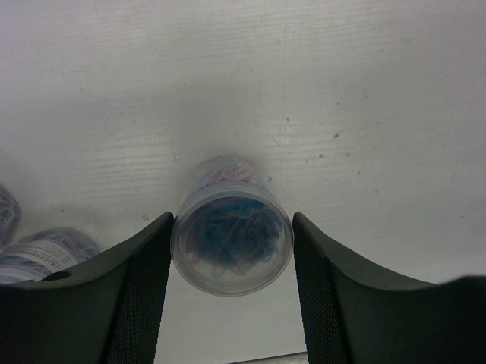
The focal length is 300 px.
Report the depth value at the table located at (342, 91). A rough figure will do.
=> 178 mm
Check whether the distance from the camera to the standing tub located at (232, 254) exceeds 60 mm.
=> yes
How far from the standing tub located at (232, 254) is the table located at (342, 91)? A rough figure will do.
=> 118 mm
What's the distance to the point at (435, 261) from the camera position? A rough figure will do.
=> 232 mm
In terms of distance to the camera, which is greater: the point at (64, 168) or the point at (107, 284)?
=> the point at (64, 168)
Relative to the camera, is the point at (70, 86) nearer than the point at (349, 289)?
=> no
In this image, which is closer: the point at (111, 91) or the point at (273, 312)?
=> the point at (111, 91)
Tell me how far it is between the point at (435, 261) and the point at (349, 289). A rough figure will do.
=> 210 mm
